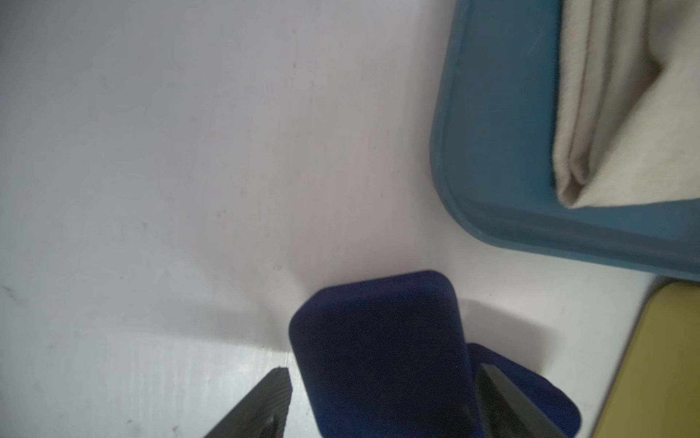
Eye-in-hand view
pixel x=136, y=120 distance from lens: 8.1 cm
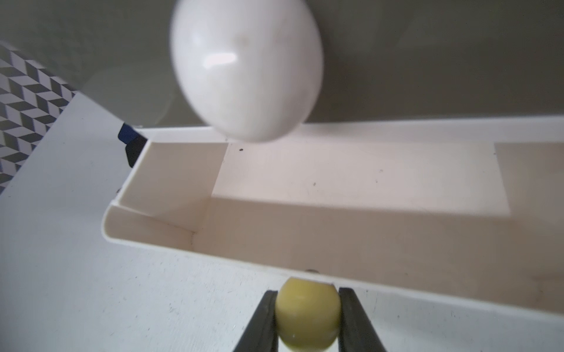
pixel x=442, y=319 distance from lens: 15.3 cm
